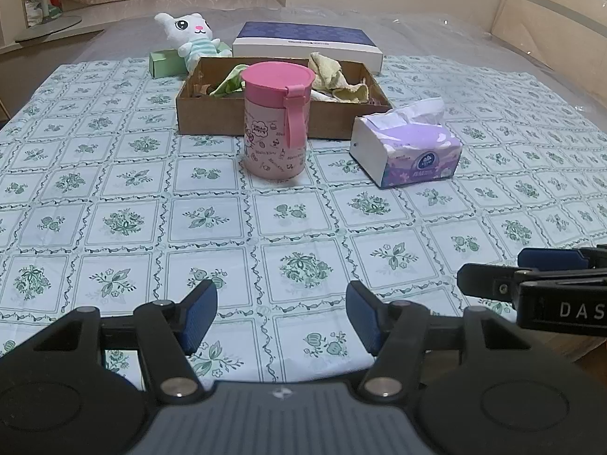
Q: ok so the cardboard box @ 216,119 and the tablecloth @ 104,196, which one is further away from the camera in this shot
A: cardboard box
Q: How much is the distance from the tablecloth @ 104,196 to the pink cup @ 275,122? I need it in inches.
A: 9.5
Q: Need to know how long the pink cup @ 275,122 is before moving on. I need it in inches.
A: 6.3
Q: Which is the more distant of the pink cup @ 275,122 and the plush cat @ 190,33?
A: plush cat
